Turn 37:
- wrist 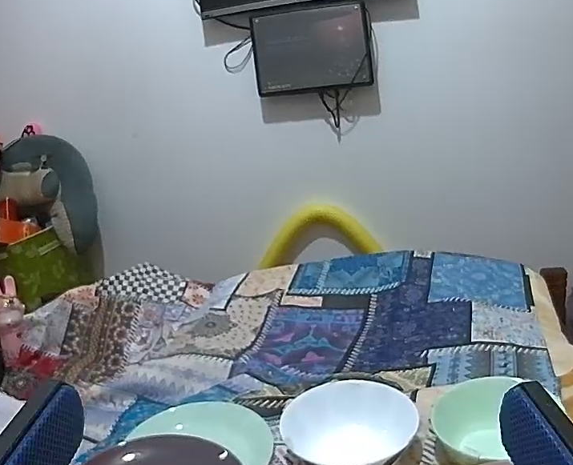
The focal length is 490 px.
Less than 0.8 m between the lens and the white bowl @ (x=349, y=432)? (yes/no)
Yes
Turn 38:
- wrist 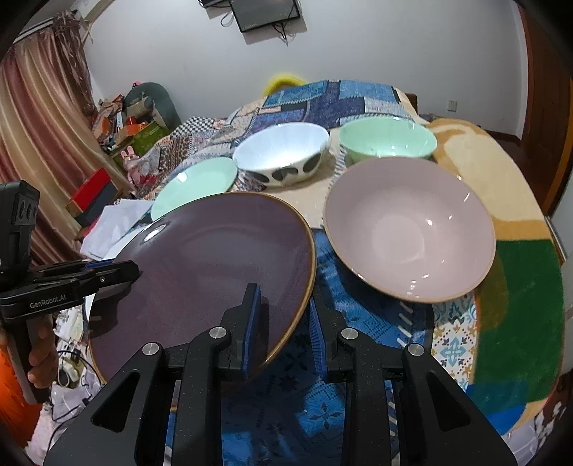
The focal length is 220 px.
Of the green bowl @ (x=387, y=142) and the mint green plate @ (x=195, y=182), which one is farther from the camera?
The mint green plate
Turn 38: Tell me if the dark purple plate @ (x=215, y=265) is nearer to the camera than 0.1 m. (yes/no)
No
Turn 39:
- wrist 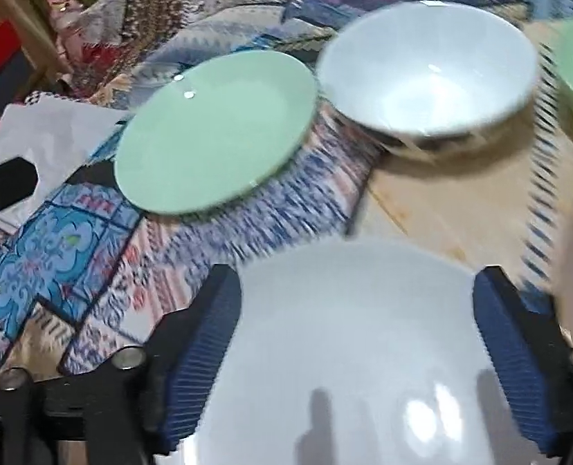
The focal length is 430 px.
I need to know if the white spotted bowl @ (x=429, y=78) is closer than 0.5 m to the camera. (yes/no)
Yes
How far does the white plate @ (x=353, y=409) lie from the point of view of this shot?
Approximately 0.18 m
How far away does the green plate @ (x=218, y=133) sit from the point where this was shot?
Approximately 0.36 m
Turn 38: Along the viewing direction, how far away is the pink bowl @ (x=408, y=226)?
Approximately 0.20 m
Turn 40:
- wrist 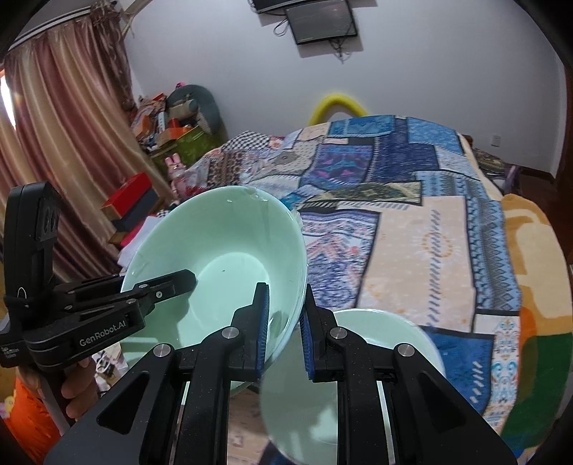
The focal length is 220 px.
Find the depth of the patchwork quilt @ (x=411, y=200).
Approximately 0.35 m
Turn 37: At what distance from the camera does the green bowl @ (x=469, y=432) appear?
Approximately 0.50 m
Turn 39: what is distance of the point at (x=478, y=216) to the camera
Approximately 0.22 m
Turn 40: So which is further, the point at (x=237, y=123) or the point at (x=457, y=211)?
The point at (x=237, y=123)
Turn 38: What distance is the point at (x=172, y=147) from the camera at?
Approximately 0.94 m
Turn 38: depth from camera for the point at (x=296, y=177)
Approximately 0.28 m
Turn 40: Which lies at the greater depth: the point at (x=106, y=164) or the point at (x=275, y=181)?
The point at (x=106, y=164)
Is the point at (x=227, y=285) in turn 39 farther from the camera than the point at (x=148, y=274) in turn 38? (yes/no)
No
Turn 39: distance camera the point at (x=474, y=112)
Approximately 0.26 m
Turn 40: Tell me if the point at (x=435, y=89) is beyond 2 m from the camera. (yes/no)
No
